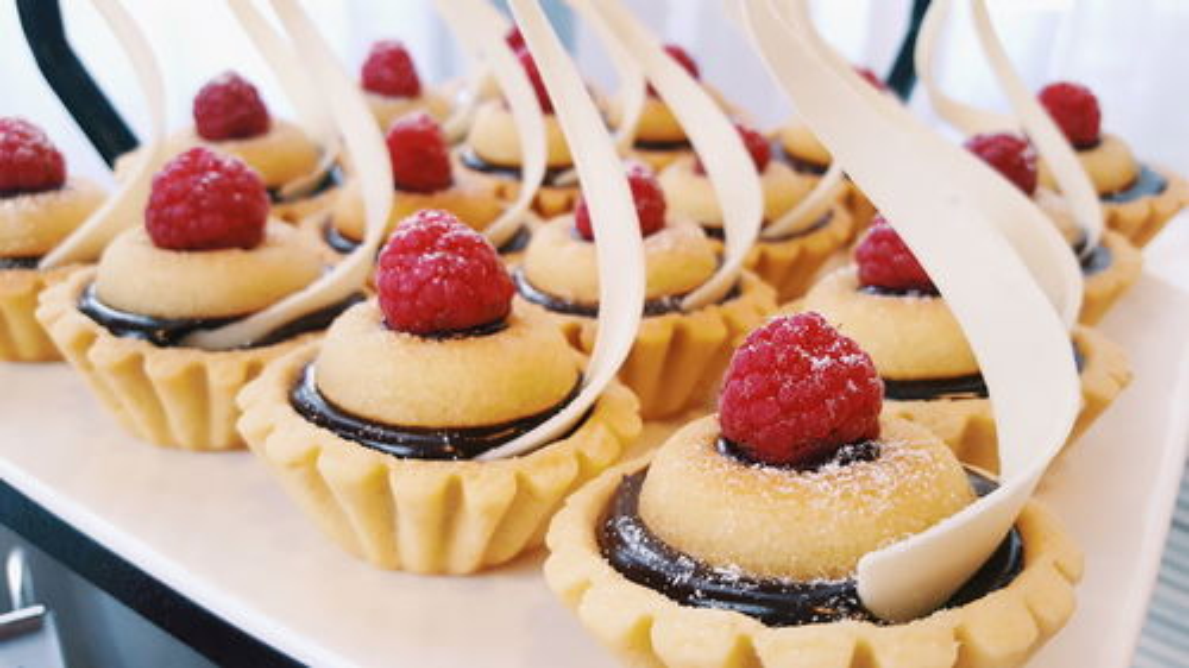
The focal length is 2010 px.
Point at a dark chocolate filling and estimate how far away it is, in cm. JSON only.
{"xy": [762, 590], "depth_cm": 23.5}
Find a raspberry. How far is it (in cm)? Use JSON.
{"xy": [800, 393], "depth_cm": 23.9}
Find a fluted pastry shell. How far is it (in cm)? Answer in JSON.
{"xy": [426, 488], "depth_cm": 26.6}
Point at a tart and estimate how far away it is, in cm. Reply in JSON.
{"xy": [431, 414], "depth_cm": 27.6}
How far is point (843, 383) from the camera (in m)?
0.240
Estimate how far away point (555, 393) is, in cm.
28.5
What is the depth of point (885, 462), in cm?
24.6
